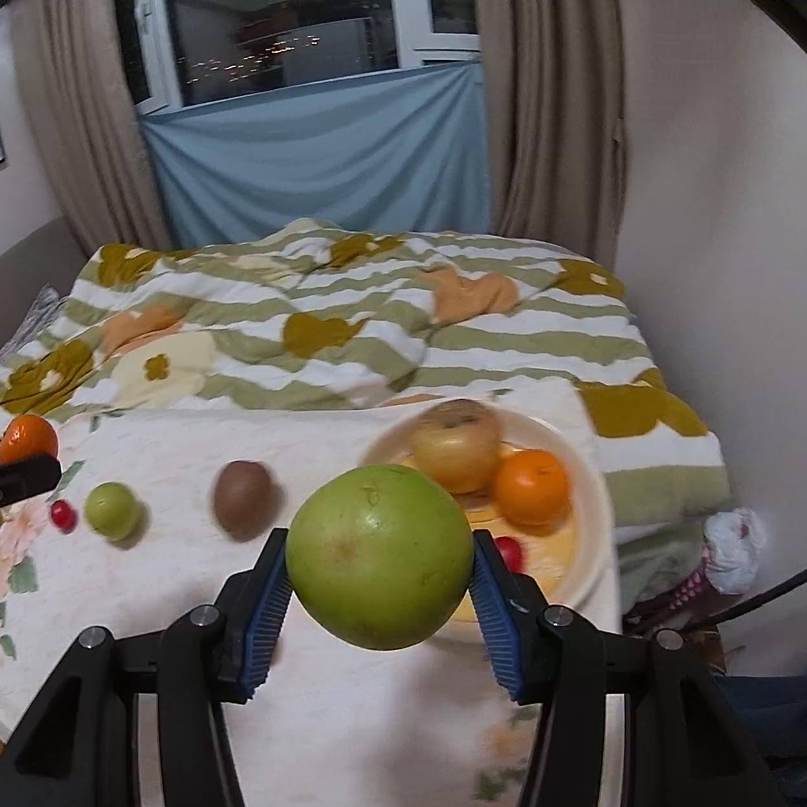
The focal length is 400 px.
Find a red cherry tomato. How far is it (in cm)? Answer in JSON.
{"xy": [64, 516], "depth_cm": 30.8}
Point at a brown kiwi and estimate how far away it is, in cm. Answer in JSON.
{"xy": [246, 495], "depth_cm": 28.9}
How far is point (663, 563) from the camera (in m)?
0.482
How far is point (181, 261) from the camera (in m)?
1.029
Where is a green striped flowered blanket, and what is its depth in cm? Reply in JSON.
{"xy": [182, 350], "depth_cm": 76.7}
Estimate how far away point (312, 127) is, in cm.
107.6
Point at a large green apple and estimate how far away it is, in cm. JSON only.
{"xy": [379, 550], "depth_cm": 9.0}
